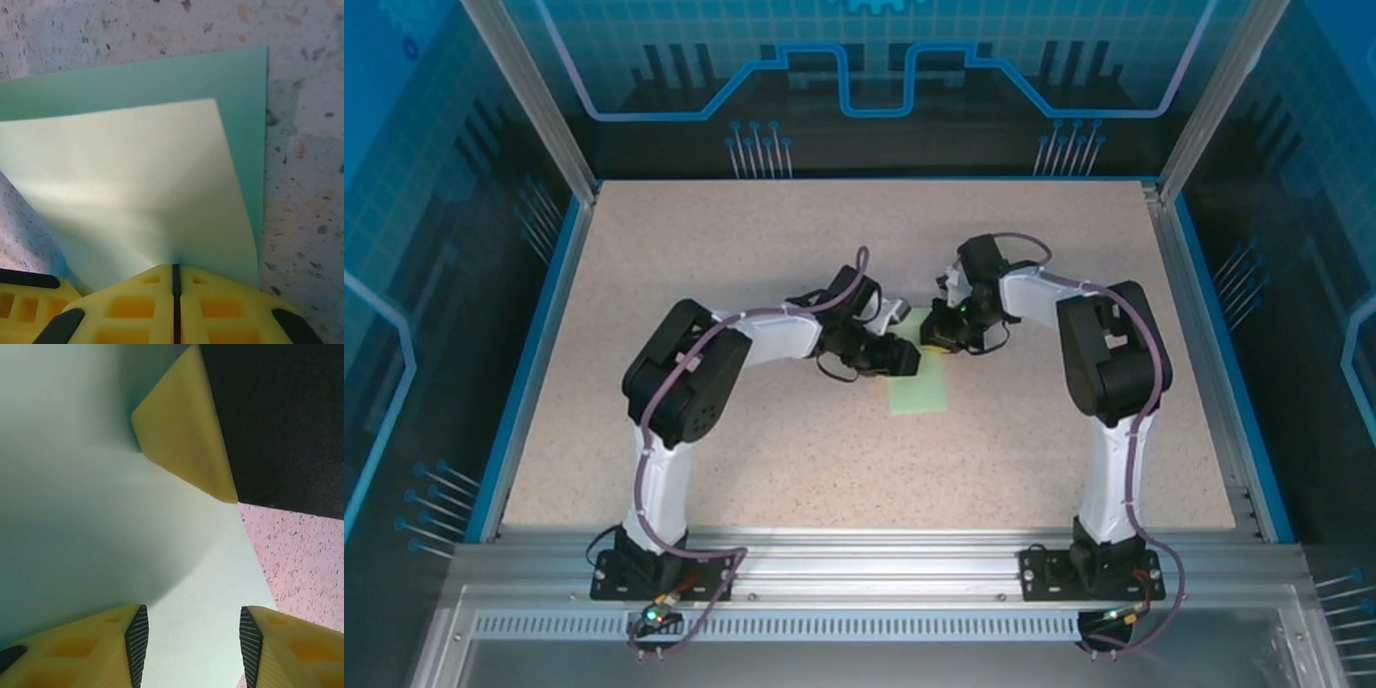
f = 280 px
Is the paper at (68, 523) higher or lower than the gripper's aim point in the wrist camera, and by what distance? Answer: up by 35 mm
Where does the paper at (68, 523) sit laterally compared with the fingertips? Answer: left by 36 mm
